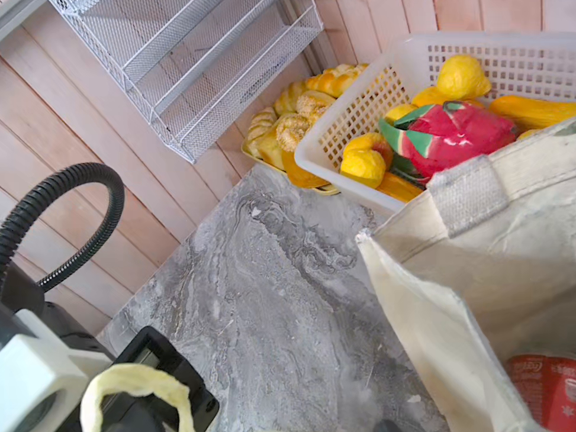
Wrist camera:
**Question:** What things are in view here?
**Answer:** A white plastic basket with yellow fruit and a dragon fruit, bread-like items, a wire mesh rack, a canvas bag with a red item inside, a marbled counter and part of a gripper with a black ribbed hose.

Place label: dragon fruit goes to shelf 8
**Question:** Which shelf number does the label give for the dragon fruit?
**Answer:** Shelf 8

**Question:** Need to know if the spot at pixel x=68, y=247 is further from the camera than the red cola can at x=560, y=397.
**Answer:** Yes

**Question:** What's the depth to the spot at pixel x=225, y=296? Report lengths in cm.
**Answer:** Around 61.3 centimetres

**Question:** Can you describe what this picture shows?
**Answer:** A robot gripper is over a grey marbled counter, near a canvas bag with something red inside, a white basket of fake-looking fruit and some bread-like items against a pinkish plank wall.

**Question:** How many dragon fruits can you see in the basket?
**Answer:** Just one

